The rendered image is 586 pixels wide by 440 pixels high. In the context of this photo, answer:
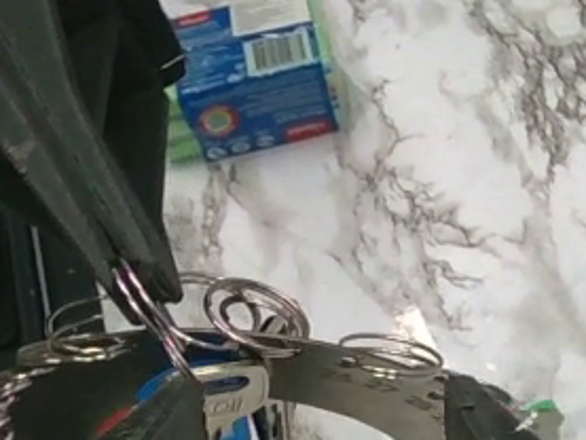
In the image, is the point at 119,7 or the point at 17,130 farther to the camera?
the point at 119,7

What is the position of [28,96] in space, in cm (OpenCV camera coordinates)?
(-5.0, -2.3, 16.5)

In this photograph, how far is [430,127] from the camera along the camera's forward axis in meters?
0.54

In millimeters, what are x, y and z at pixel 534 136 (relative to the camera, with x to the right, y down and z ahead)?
(153, -53, 522)

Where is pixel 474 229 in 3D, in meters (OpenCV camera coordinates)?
(0.109, 0.006, 0.492)

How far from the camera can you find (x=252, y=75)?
0.51 meters

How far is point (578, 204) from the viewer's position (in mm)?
488

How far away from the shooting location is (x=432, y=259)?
48.6cm

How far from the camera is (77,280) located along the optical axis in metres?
0.53

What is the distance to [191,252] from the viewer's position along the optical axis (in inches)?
20.59

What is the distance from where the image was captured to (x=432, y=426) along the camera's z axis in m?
0.17

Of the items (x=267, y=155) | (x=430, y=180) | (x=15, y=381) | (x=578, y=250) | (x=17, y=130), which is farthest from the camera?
(x=267, y=155)

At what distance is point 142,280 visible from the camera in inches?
6.33

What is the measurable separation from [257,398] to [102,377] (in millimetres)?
35

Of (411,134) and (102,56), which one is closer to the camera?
(102,56)

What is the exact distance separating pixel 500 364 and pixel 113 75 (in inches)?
11.83

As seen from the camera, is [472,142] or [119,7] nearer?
[119,7]

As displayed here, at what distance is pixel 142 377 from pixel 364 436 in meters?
0.28

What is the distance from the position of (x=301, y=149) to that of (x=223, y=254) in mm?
91

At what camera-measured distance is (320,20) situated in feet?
1.72

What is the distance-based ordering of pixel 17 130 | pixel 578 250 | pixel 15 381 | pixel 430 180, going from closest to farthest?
pixel 17 130 < pixel 15 381 < pixel 578 250 < pixel 430 180

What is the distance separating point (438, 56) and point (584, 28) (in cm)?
10.1

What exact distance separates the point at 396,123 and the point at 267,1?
113 millimetres
